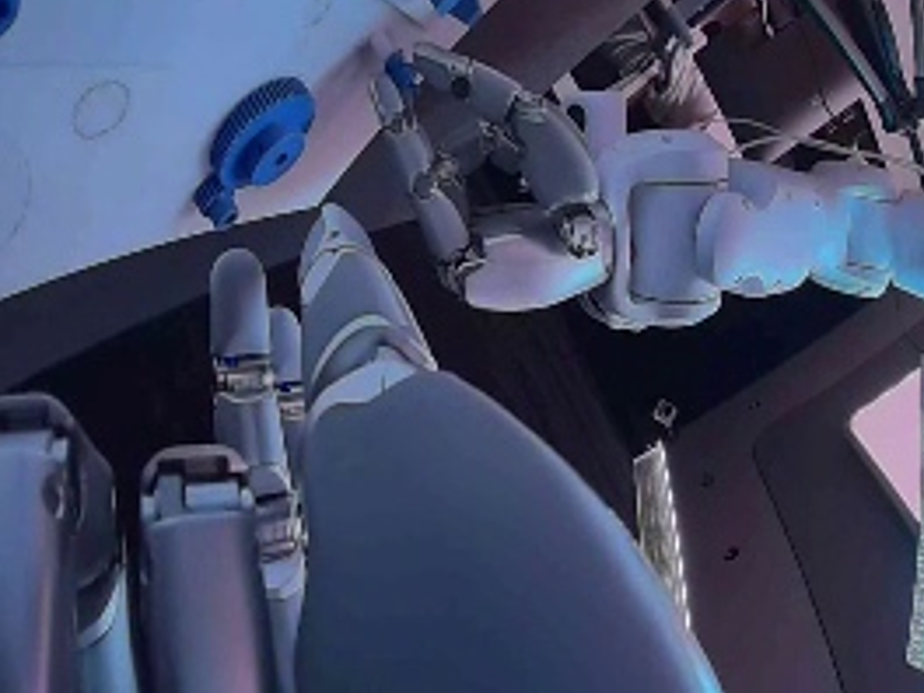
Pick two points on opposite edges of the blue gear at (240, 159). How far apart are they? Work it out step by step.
Real size ≈ 7.6 cm
Opposite edges: (197, 203), (308, 91)
Size in pixels = √((308 - 197)² + (203 - 91)²) = 158 px
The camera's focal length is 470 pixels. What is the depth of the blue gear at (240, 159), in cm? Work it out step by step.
Distance from the camera = focal length × real size / size in pixels = 470 × 7.6 / 158 = 22.6 cm
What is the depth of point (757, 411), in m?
2.363
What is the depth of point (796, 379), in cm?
229.9
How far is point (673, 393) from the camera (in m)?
2.684
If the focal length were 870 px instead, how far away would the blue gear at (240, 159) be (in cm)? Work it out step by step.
Distance from the camera = focal length × real size / size in pixels = 870 × 7.6 / 158 = 41.8 cm
